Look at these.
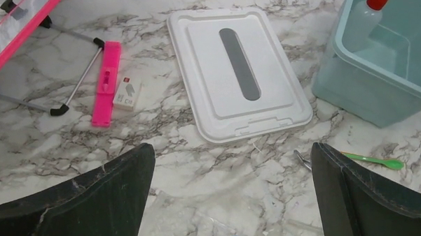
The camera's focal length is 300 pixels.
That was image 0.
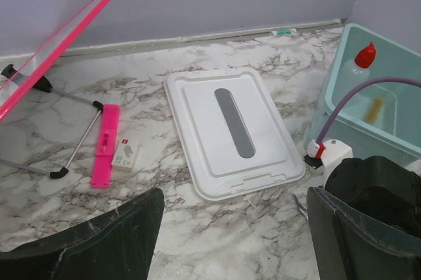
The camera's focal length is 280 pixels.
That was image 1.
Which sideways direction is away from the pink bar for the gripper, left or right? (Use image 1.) Right.
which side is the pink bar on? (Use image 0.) Left.
